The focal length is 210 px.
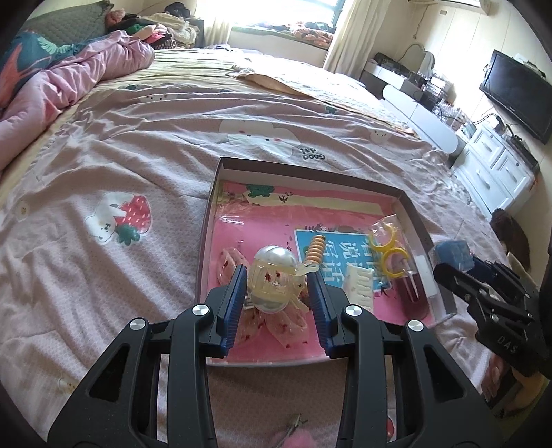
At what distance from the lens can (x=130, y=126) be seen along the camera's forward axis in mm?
308

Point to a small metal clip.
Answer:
[293, 422]

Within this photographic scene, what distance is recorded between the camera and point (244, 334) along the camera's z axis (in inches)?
5.83

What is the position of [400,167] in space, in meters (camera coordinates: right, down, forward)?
(0.289, -0.122, 0.423)

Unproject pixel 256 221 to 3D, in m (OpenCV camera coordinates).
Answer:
(-0.022, 0.002, 0.243)

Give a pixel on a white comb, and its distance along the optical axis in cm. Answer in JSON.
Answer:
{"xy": [358, 287], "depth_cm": 17.5}

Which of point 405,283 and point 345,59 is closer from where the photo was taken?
point 405,283

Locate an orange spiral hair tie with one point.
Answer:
[316, 249]

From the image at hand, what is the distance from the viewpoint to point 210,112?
1.251ft

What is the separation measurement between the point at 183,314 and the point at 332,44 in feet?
9.081

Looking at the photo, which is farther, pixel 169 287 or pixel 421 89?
pixel 421 89

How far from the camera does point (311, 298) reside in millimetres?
98

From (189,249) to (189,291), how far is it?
4.3 cm

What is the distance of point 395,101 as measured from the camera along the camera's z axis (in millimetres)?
1589

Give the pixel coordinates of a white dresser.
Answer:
(497, 165)

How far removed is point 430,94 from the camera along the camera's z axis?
4.585 ft

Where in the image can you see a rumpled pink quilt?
(69,79)

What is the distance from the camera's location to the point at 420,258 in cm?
24.9

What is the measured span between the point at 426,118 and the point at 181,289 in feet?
6.287

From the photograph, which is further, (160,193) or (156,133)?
(156,133)

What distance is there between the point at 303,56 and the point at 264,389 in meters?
2.860

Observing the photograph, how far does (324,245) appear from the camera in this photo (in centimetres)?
22.3

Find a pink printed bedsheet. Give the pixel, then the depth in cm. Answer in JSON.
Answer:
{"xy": [120, 165], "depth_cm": 23.5}
